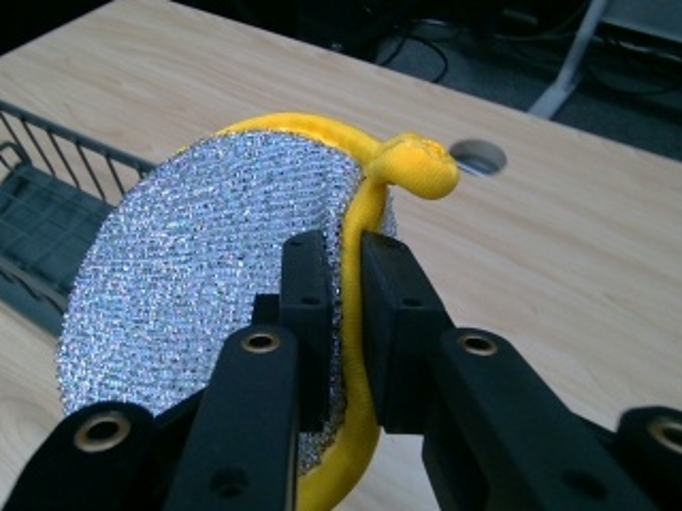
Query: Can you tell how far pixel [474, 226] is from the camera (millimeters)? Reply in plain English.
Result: Along the camera's viewing axis, pixel [474, 226] is 367 mm out.
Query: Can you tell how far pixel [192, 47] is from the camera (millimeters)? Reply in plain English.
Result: Along the camera's viewing axis, pixel [192, 47] is 539 mm out.
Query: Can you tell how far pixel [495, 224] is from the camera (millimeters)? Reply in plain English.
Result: Along the camera's viewing axis, pixel [495, 224] is 368 mm out.
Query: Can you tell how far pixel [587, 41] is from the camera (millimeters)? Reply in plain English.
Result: Along the camera's viewing axis, pixel [587, 41] is 1449 mm out.
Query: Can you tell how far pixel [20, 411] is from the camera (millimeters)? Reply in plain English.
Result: Along the camera's viewing axis, pixel [20, 411] is 266 mm out.
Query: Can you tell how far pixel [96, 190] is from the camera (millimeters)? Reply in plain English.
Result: Along the camera's viewing axis, pixel [96, 190] is 384 mm out.
